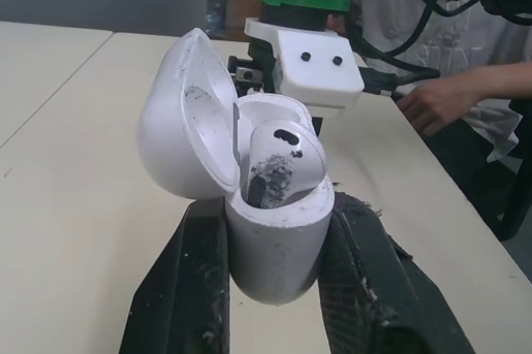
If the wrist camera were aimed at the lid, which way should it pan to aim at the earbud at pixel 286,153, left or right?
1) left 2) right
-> 2)
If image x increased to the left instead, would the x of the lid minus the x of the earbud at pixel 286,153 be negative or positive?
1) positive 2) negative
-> 1)
